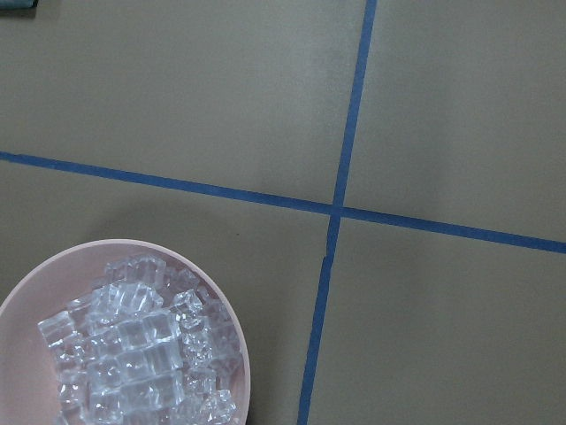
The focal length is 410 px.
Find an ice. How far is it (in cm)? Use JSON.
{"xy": [57, 327], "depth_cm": 34.5}
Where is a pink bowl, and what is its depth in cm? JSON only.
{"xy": [62, 278], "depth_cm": 33.1}
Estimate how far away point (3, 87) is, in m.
0.434
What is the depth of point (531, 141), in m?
0.386
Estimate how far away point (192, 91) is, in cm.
41.7
